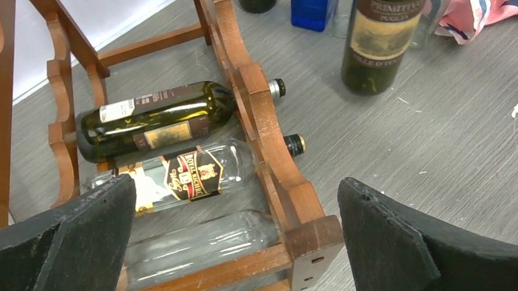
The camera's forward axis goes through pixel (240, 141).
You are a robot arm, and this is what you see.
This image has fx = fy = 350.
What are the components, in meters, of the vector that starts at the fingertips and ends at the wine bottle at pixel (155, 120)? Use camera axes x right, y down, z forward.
-0.109, -0.044, 0.302
